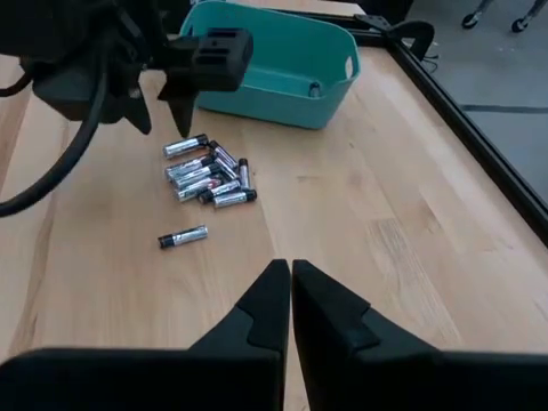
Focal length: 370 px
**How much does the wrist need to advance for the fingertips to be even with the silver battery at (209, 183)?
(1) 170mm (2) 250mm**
(2)

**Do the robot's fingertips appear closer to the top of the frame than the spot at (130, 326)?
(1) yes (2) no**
(1)

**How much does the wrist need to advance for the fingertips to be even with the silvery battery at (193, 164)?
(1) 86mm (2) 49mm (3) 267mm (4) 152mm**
(3)

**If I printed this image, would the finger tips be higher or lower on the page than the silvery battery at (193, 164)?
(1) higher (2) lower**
(2)

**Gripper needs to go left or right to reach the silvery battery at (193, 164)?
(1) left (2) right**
(1)

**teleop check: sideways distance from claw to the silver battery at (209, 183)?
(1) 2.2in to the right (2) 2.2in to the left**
(2)

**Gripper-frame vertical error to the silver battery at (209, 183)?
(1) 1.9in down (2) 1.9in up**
(1)

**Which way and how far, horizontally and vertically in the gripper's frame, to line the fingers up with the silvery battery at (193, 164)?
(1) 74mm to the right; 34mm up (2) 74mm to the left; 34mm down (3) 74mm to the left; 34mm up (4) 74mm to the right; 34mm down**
(2)

